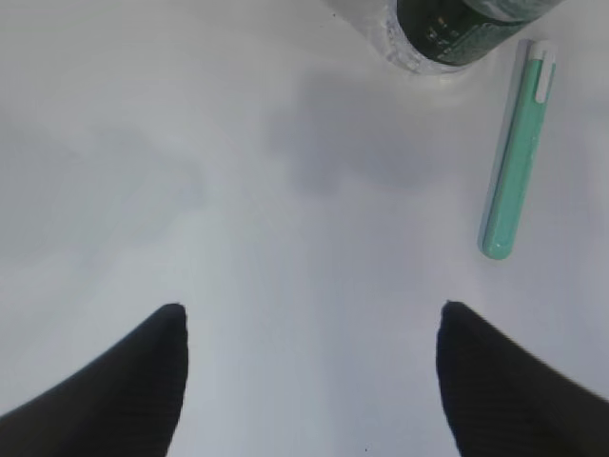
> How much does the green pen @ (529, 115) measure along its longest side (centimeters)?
12.8 cm.
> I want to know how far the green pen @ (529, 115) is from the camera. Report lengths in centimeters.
26.8 cm.
